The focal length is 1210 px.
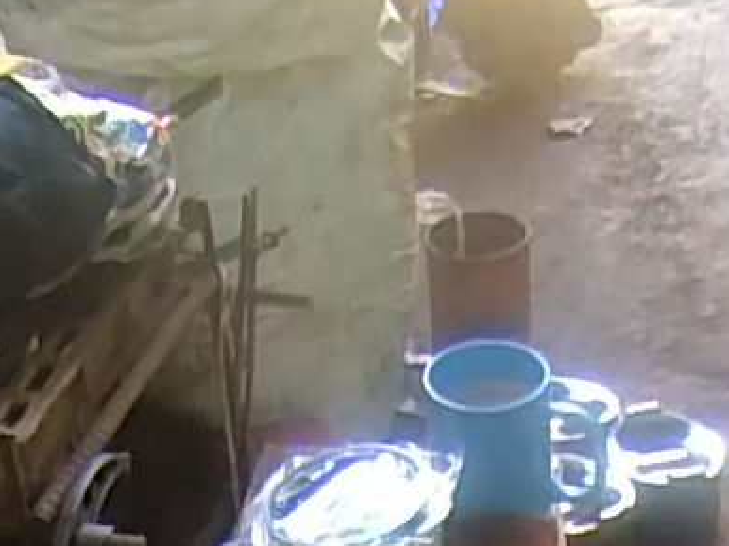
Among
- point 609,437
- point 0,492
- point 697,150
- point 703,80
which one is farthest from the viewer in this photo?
point 703,80

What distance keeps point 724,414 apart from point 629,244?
0.372 m

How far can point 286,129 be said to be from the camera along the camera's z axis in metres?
1.090

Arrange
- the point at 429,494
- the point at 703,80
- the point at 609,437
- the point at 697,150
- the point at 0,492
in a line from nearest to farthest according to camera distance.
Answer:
the point at 0,492 < the point at 429,494 < the point at 609,437 < the point at 697,150 < the point at 703,80

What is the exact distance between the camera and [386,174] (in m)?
1.145

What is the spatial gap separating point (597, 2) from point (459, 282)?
108.2 centimetres

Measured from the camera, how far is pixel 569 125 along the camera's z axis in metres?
1.772

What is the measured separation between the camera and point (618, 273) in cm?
140.8

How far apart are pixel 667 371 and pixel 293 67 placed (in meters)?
0.469

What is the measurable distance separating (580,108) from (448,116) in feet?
0.760

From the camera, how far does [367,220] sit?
1.143m

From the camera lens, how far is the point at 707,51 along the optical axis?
6.413 ft

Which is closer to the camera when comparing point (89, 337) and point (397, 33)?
point (89, 337)

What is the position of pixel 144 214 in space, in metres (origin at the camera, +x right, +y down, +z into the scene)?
(-0.136, -0.036, 0.745)

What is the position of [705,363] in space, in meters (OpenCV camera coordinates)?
(0.334, 0.090, 1.213)

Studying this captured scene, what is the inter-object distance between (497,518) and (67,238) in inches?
12.71

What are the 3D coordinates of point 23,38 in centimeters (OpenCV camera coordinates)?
(-31.7, -21.7, 112.4)

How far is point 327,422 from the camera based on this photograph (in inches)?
45.82

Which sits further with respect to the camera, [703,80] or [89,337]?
[703,80]

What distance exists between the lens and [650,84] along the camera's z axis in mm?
1871

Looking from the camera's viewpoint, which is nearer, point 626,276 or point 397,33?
point 397,33

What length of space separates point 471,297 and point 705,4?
1.110m

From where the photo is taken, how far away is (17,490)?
0.610m
